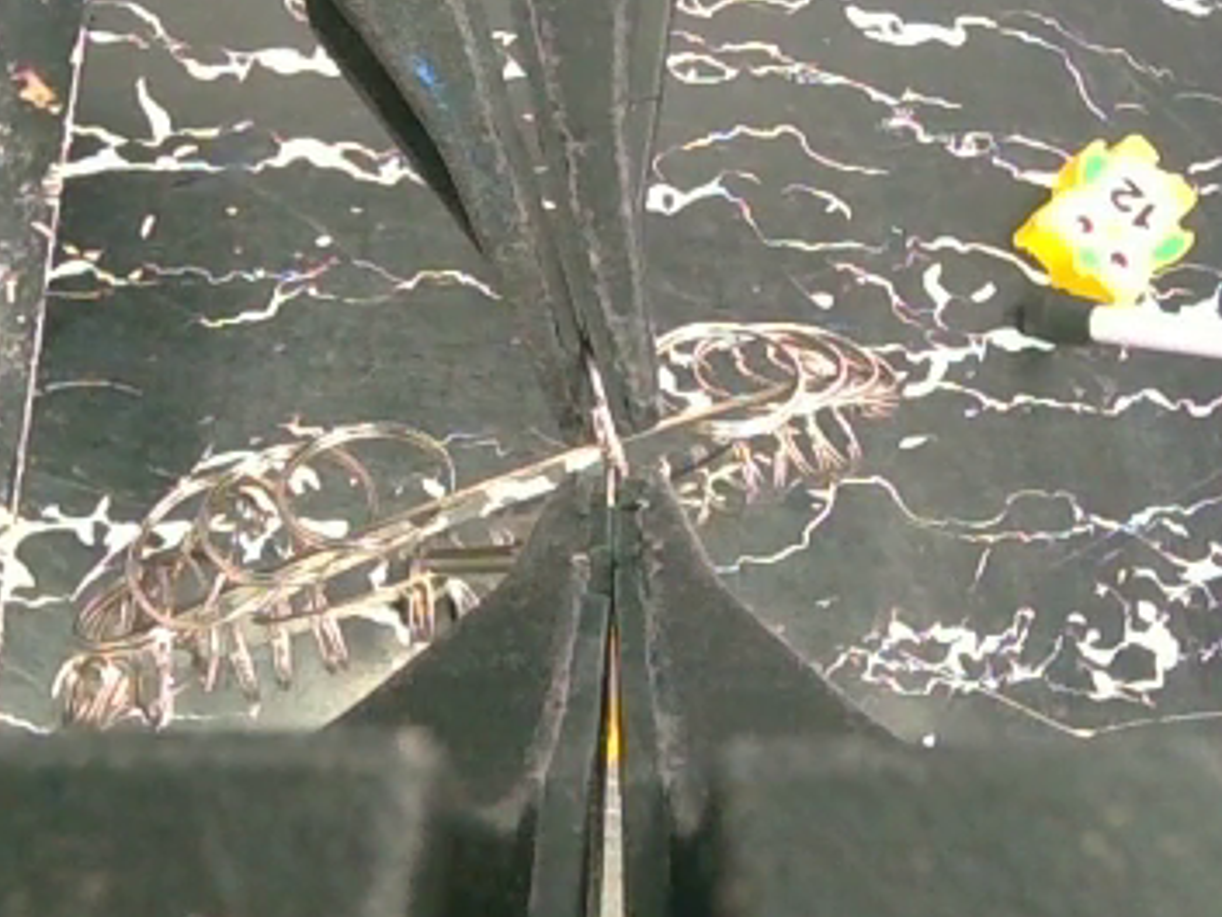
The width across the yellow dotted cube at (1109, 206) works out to 5.4 centimetres.
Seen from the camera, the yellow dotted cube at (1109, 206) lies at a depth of 52.1 centimetres.
